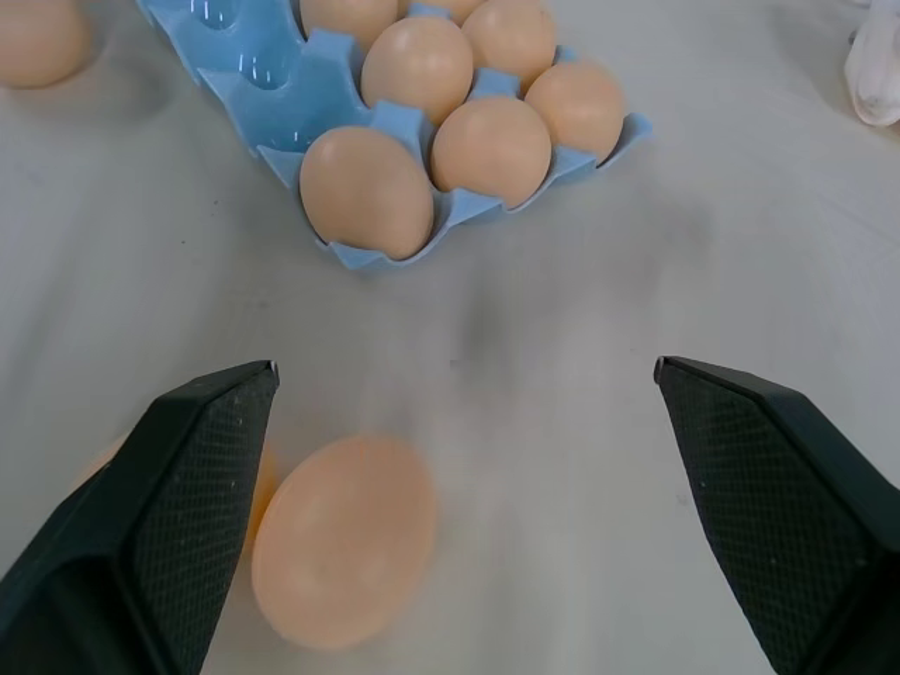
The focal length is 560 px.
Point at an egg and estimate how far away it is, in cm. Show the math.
Location: (345, 540)
Opposite edges: (268, 511), (424, 571)
Apparent span = √((424 − 268)² + (571 − 511)²) = 167 px
Actual span ≈ 4.0 cm
Distance = focal length × actual span / apparent span = 560 × 4.0 / 167 = 13.4 cm
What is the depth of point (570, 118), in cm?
21.2
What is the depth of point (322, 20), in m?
0.240
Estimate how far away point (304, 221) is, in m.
0.218
